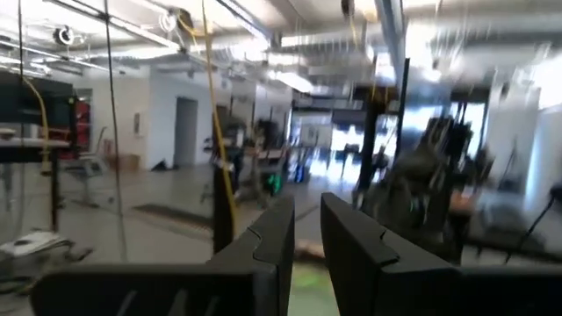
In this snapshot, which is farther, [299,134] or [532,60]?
[299,134]

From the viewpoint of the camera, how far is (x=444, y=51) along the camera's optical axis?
12.266 feet

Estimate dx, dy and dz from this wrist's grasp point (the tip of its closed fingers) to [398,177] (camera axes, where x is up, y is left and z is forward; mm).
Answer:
(-6, -160, 311)

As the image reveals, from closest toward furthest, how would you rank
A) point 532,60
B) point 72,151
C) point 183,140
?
point 72,151 < point 532,60 < point 183,140

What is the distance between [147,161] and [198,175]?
40.21 inches

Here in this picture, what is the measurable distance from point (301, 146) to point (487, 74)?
298.3cm

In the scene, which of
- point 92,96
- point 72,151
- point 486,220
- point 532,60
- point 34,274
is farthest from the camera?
point 92,96

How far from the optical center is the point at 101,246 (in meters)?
2.618

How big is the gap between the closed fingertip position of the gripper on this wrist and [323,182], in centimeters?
517.9

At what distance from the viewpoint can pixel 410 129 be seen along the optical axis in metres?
1.210

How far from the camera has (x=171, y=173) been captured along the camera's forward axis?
590.6 centimetres

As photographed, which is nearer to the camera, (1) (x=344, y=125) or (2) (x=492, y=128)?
(2) (x=492, y=128)

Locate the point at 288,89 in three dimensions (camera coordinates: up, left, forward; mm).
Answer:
(1324, -96, 5225)

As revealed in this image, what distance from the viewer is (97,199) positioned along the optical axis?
3.884 metres

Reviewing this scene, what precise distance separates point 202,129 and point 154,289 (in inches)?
236.87

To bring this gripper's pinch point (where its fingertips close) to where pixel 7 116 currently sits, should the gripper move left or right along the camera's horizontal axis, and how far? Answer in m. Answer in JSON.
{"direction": "left", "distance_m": 2.014}

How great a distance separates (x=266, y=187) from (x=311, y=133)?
127.2 centimetres

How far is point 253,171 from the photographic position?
496.7cm

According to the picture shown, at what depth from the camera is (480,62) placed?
381.7 cm

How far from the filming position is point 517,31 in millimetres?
3272

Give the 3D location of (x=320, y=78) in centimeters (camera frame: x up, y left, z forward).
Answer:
(149.7, -68.3, 514.9)

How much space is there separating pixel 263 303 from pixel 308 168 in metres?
5.238

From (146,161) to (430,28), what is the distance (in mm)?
5231

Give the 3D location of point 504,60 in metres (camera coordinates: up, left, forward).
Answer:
(1.345, -2.943, 3.738)

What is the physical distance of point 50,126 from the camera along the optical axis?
2.313m

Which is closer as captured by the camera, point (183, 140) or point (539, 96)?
point (539, 96)

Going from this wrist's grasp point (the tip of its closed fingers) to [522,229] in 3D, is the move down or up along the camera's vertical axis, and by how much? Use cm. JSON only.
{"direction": "down", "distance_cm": 22.3}
